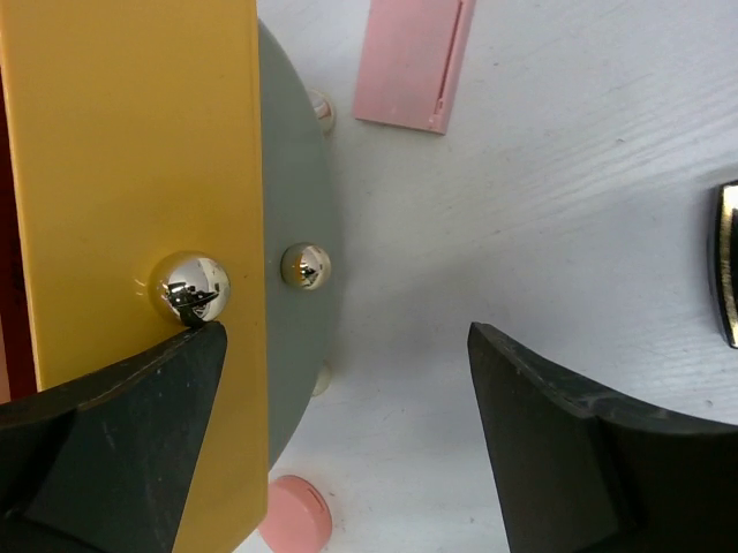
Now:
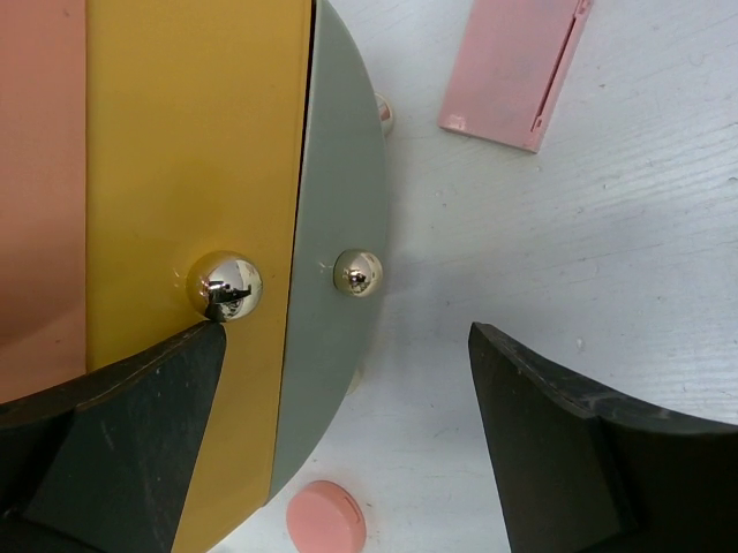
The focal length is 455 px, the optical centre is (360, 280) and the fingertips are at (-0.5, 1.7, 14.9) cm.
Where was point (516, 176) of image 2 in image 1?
[429, 159]
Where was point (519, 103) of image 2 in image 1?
[422, 88]
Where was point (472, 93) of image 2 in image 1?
[380, 84]
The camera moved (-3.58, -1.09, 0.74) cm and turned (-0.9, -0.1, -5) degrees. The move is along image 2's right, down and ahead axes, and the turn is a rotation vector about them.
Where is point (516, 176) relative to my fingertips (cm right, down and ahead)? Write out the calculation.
Match in image 1: (429, 159)
Lens distortion: small
Corrected for the turn = (429, 159) rotated by (0.9, 0.1, 5) degrees = (441, 158)
Shift in x = 441 - 516 = -75 px
Pixels from centre = 441 - 360 = 81 px
Depth = (focal length * move right - pixels from centre * move ahead) / shift = (455 * (-3.58) - 81 * 0.74) / (-75) = (-1628.9 - 59.94) / (-75) = -1688.84 / (-75) = 22.5 cm
Right of the camera = (x - centre x) * depth / focal length = (516 - 360) * 22.5 / 455 = 7.7 cm
Down from the camera = (y - centre y) * depth / focal length = (176 - 280) * 22.5 / 455 = -5.1 cm
From the fingertips = (right, down, depth) - fingertips = (7.7, -5.1, 22.5) - (-0.5, 1.7, 14.9) = (8.2, -6.8, 7.6) cm
Would closing now pinch that exact spot? no
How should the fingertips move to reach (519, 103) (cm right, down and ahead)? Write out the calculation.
Match in image 1: (422, 88)
Lens distortion: small
Corrected for the turn = (422, 88) rotated by (0.9, 0.1, 5) degrees = (440, 86)
Shift in x = 440 - 519 = -79 px
Pixels from centre = 440 - 360 = 80 px
Depth = (focal length * move right - pixels from centre * move ahead) / shift = (455 * (-3.58) - 80 * 0.74) / (-79) = (-1628.9 - 59.2) / (-79) = -1688.1 / (-79) = 21.4 cm
Right of the camera ~ 7.6 cm
Down from the camera ~ -8.5 cm
From the fingertips = (right, down, depth) - fingertips = (7.6, -8.5, 21.4) - (-0.5, 1.7, 14.9) = (8.1, -10.2, 6.5) cm
Would closing now pinch that exact spot? no
